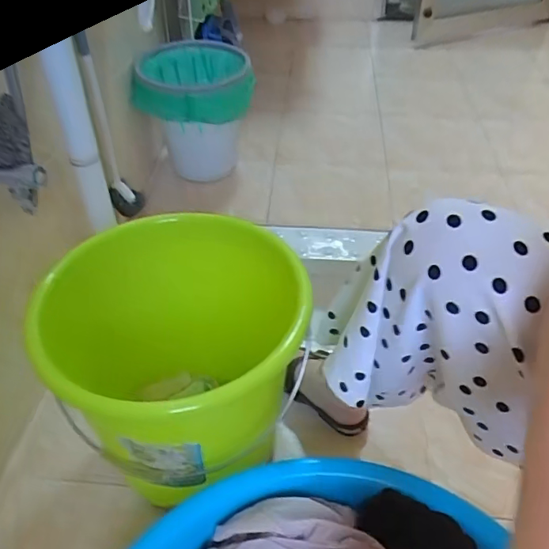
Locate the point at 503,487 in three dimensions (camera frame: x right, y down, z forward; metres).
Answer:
(0.329, 0.307, 0.724)

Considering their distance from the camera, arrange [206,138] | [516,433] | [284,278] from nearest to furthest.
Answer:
[516,433] → [284,278] → [206,138]

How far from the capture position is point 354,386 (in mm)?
527

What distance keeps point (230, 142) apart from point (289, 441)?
71.5 cm

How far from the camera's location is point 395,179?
4.578ft

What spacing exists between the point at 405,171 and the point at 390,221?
0.20m

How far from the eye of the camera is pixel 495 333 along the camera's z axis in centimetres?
38.9

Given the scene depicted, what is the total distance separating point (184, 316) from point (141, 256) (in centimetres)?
11.9

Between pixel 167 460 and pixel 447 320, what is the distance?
344 millimetres

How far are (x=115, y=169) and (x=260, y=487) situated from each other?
732 millimetres

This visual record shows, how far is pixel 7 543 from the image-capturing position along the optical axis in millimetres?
639

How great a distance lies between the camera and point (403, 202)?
4.391ft

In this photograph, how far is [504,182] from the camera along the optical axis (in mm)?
1520

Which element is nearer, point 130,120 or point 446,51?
point 130,120

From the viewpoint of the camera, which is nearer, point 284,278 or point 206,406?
point 206,406

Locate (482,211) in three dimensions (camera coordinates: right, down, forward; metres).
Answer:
(0.164, -0.049, 0.396)

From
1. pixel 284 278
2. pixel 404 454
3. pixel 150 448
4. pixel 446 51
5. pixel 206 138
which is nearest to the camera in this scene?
pixel 150 448

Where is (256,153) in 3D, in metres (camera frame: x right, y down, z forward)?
(-0.047, -0.321, 1.340)

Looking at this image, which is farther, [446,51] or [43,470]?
[446,51]

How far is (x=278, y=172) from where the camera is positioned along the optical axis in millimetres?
1242

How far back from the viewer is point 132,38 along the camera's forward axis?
1129 millimetres

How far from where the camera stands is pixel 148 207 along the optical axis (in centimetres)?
111.6

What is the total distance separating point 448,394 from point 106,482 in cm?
51.1
